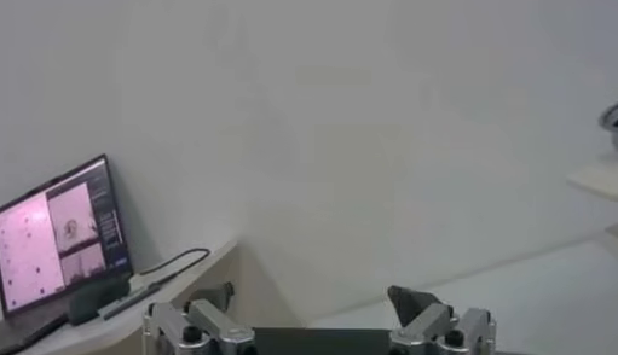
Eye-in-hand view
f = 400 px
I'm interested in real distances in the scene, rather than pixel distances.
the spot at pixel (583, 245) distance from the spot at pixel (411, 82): 34 cm.
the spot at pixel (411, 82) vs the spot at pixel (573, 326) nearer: The spot at pixel (573, 326).
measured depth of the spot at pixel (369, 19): 61 cm.
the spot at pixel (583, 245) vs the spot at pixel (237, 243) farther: The spot at pixel (237, 243).
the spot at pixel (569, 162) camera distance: 58 cm.
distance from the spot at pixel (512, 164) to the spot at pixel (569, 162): 7 cm.
